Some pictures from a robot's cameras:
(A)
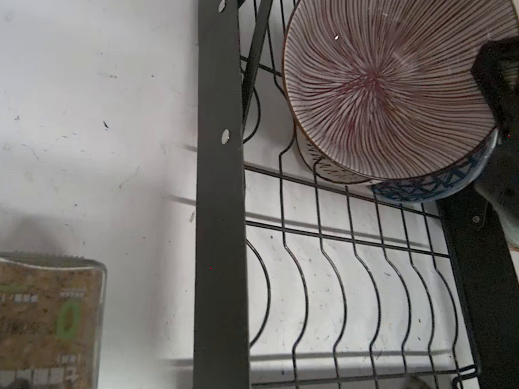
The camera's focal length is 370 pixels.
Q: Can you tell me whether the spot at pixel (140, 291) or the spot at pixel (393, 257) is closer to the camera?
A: spot at pixel (140, 291)
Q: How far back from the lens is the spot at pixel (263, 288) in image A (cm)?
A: 26.4
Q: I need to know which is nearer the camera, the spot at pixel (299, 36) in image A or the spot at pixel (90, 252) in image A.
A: spot at pixel (90, 252) in image A
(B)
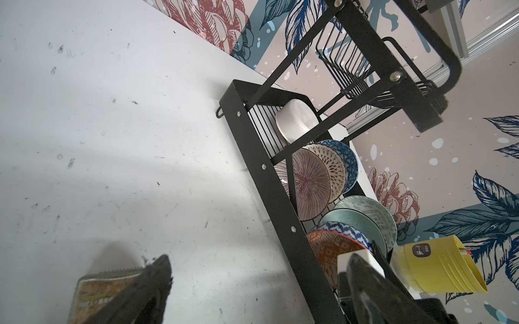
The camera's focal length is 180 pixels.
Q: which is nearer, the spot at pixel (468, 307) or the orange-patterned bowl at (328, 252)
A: orange-patterned bowl at (328, 252)
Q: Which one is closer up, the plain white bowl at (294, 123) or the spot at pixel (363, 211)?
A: spot at pixel (363, 211)
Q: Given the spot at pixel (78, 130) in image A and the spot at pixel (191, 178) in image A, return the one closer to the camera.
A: spot at pixel (78, 130) in image A
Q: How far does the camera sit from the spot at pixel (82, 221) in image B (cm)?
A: 17.6
